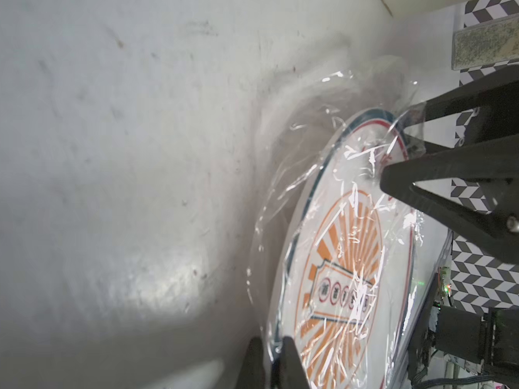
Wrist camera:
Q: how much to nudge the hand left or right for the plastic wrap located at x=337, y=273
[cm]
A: 5.1 cm right
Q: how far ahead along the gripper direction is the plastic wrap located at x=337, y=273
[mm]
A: ~44 mm
